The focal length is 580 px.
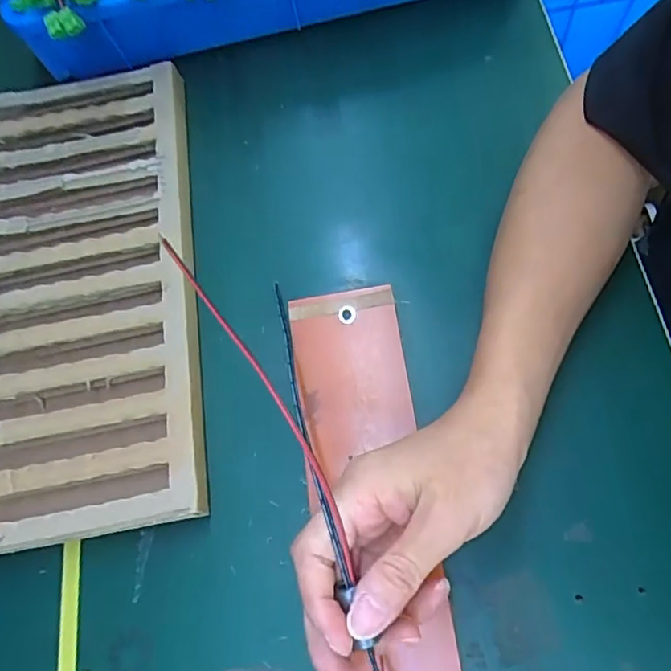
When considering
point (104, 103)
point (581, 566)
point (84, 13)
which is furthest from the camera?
point (104, 103)

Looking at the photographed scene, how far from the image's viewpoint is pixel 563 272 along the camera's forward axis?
12.53 inches

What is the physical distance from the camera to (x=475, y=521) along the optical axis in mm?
270

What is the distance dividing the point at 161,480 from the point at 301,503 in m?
0.089

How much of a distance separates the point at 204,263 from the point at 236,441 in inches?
4.99

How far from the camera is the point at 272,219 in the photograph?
0.431m

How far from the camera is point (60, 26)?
0.408 m

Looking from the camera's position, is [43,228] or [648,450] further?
[43,228]

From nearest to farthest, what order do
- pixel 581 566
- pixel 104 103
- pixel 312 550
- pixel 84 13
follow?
pixel 312 550
pixel 581 566
pixel 84 13
pixel 104 103

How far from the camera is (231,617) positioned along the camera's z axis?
1.117ft

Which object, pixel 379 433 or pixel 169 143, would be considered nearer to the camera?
pixel 379 433

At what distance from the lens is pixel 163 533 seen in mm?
361

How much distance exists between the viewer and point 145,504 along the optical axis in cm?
34.4

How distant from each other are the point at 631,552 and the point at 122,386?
0.332 meters

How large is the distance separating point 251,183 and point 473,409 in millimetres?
249

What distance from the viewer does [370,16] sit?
47.7 centimetres

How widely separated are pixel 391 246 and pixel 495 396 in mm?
152

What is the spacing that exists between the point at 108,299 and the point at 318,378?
15.8 cm

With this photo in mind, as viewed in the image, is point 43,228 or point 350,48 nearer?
point 43,228

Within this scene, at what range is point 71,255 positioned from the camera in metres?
0.413

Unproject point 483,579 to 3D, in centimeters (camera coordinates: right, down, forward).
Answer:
(8.5, 14.1, 32.9)

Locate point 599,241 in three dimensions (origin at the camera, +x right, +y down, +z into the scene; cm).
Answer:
(15.1, -5.4, 32.5)

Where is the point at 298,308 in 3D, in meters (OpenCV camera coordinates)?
(-0.025, -0.018, 0.396)
